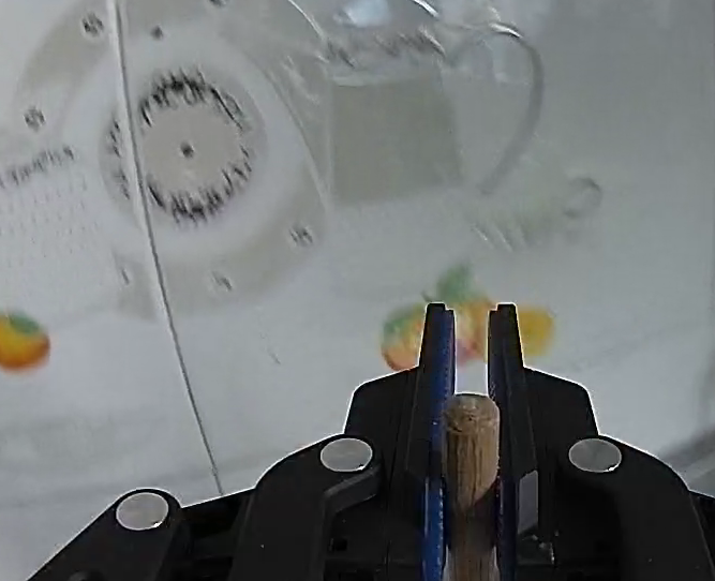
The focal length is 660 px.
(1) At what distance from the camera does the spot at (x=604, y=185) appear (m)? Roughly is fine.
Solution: Around 0.34 metres
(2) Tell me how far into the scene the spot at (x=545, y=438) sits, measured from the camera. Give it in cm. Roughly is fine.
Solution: Around 9 centimetres
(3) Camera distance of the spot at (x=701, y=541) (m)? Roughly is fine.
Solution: Around 0.06 metres
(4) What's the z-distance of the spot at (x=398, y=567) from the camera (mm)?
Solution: Around 73 millimetres
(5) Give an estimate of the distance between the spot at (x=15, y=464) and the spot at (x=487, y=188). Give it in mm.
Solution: Around 286 millimetres
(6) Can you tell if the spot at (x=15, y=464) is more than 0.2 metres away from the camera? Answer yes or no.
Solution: Yes
